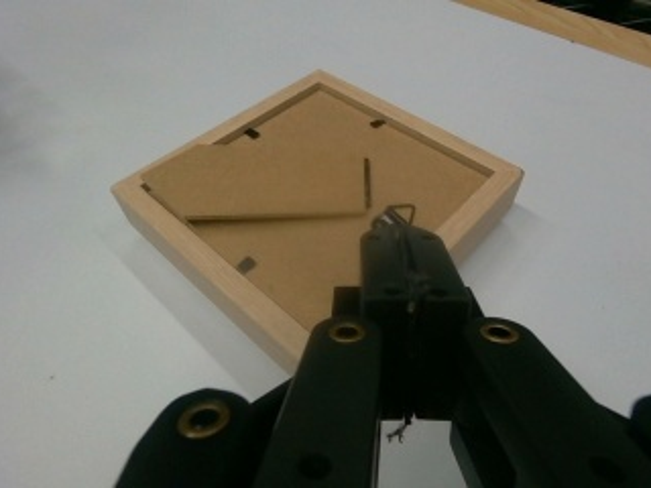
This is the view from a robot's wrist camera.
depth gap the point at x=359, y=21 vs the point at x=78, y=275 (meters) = 0.140
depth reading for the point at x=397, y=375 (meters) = 0.075
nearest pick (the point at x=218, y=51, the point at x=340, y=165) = point at x=340, y=165
